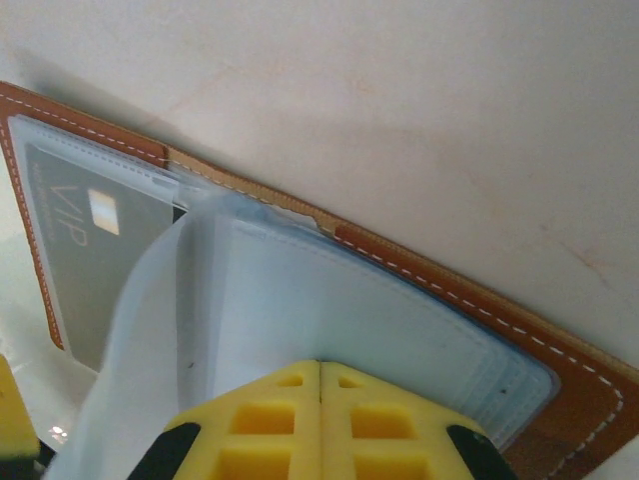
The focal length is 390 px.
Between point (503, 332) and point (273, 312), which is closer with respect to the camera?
point (503, 332)

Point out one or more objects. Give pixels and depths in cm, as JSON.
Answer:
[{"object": "card holder", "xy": [579, 428], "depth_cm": 6.7}, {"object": "grey VIP card", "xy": [90, 259], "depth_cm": 10.9}]

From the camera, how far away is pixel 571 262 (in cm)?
6.1

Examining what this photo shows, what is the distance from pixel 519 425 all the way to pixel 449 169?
49mm

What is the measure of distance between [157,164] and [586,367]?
90 mm

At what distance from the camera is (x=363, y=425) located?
7.2 centimetres

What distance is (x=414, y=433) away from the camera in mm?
64

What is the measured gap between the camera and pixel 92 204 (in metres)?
0.10

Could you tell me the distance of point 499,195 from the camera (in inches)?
2.44

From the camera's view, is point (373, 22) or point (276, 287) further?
point (276, 287)

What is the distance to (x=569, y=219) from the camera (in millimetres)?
59

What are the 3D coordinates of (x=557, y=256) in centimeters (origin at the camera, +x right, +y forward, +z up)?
(3.8, 6.2, -0.3)

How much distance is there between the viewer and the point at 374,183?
7.2 centimetres

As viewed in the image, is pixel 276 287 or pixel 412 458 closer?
pixel 412 458

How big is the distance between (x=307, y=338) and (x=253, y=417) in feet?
0.07

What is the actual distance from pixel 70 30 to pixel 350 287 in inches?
3.55

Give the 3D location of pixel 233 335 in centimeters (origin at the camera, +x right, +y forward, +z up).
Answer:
(-2.1, 9.7, -2.4)

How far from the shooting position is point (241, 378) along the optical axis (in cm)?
10.5
